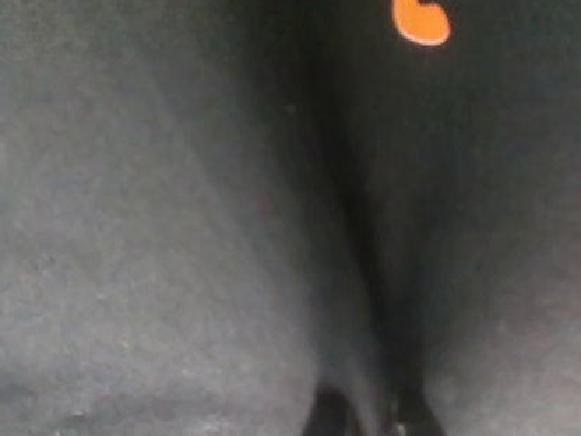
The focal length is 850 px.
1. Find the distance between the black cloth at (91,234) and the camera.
About 127 mm.
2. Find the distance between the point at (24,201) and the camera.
About 126 mm.
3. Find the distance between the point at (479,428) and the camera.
About 132 mm.
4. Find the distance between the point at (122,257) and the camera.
About 128 mm.
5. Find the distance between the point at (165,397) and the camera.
About 140 mm.
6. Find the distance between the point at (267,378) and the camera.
About 136 mm.
